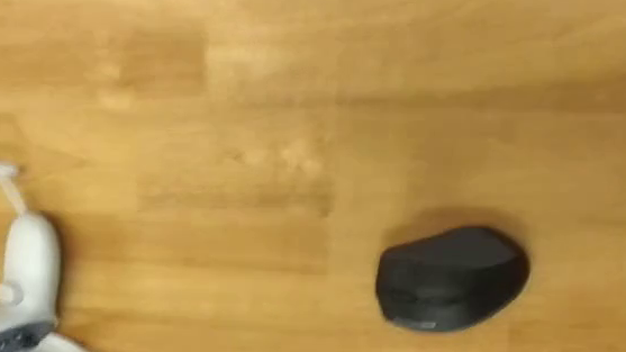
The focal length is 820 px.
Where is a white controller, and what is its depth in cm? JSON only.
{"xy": [30, 280], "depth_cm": 58.0}
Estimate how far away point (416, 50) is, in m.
0.511
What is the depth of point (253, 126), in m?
0.543
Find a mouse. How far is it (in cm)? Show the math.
Position in the image: (452, 278)
Edge pixels: (377, 302), (529, 258)
Size in the image = √((529 - 377)² + (302 - 258)²) = 158 px
True size ≈ 10.6 cm
Distance = focal length × true size / size in the image = 820 × 10.6 / 158 = 55.0 cm
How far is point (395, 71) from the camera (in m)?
0.519
